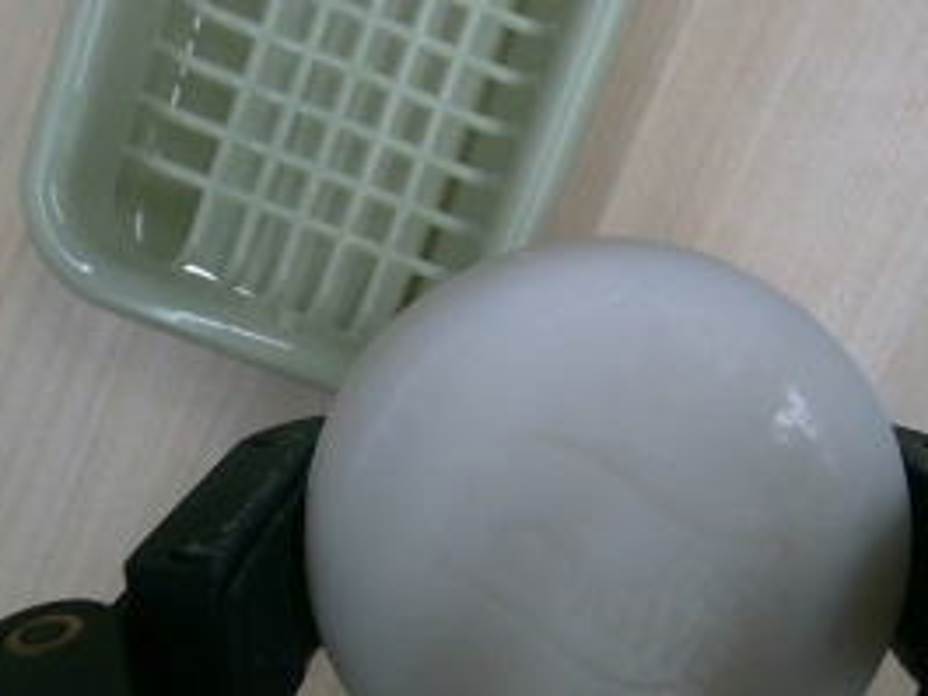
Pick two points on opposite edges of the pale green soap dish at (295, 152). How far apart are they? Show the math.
True size ≈ 8.9 cm
Edges: (26, 194), (555, 194)
Size in the image = 555 - 26 = 529 px
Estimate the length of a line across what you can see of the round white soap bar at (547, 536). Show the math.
True size ≈ 6.1 cm
Edges: (309, 536), (905, 536)
Size in the image = 905 - 309 = 596 px
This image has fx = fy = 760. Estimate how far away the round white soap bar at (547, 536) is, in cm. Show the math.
Distance = focal length * true size / size in the image = 760 * 6.1 / 596 = 7.8 cm
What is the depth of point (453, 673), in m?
0.08
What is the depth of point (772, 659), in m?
0.08
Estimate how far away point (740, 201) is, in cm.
16.2
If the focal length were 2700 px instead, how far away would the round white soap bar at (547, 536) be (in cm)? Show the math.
Distance = focal length * true size / size in the image = 2700 * 6.1 / 596 = 27.6 cm
